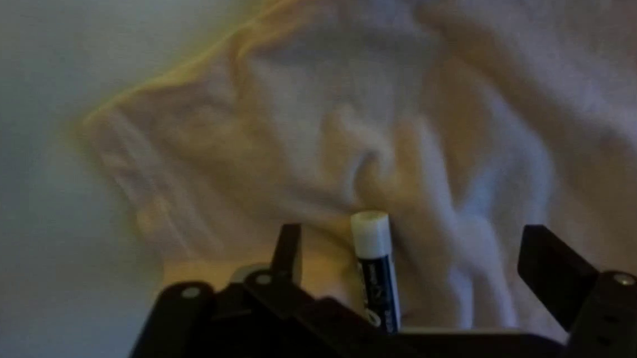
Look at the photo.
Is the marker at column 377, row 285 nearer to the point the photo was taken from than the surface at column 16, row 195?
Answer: yes
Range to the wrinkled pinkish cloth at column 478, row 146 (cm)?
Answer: 18.9cm
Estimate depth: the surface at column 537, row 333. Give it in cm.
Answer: 21.0cm
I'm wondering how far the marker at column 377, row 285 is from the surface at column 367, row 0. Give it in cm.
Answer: 13.8cm
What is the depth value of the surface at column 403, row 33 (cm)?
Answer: 18.6cm
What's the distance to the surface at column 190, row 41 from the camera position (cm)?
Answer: 21.2cm
